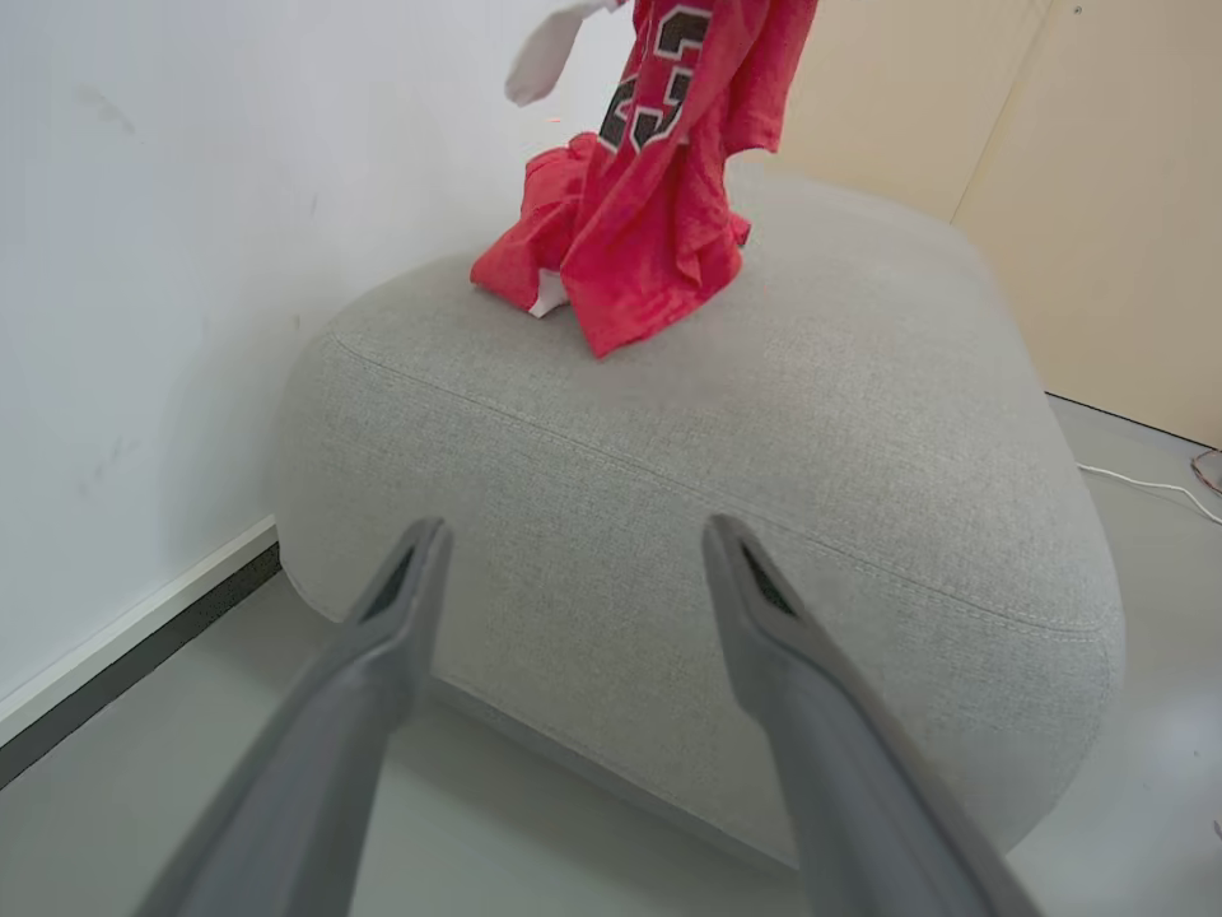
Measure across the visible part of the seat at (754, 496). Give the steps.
Physical size ≈ 50.6 cm
Opposite edges: (353, 303), (1120, 673)
Apparent size = sqrt((1120 - 353)^2 + (673 - 303)^2) = 852 px
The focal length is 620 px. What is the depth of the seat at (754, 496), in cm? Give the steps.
Depth = focal length * physical size / apparent size = 620 * 50.6 / 852 = 36.8 cm
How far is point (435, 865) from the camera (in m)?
0.467
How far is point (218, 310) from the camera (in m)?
0.479
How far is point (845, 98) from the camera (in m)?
1.317
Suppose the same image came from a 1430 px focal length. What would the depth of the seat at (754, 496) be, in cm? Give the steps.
Depth = focal length * physical size / apparent size = 1430 * 50.6 / 852 = 84.9 cm
